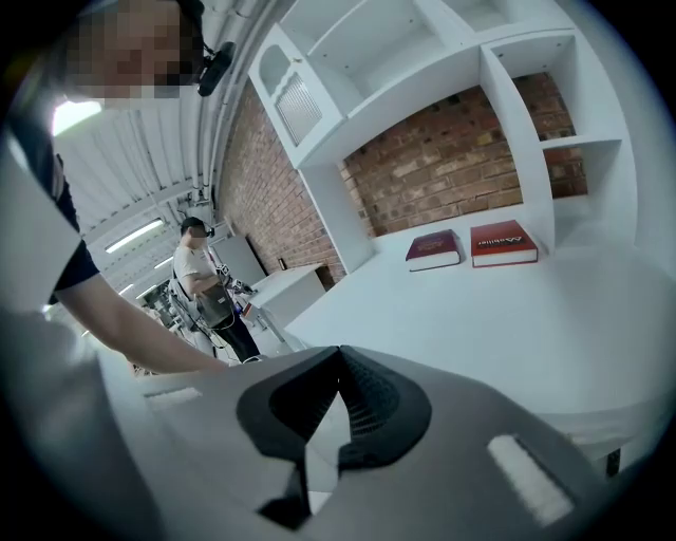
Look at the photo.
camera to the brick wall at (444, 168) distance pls Somewhere near 494 mm.
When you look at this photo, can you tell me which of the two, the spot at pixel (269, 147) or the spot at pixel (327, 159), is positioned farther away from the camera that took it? The spot at pixel (269, 147), I'd say.
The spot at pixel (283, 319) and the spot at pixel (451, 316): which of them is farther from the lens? The spot at pixel (283, 319).
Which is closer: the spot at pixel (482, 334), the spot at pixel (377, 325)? The spot at pixel (482, 334) is nearer.
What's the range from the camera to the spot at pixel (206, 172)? 1681 mm, roughly.
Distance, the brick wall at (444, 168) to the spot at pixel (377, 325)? I get 622 mm.
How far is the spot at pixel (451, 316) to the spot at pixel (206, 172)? Roughly 2936 mm in a straight line.
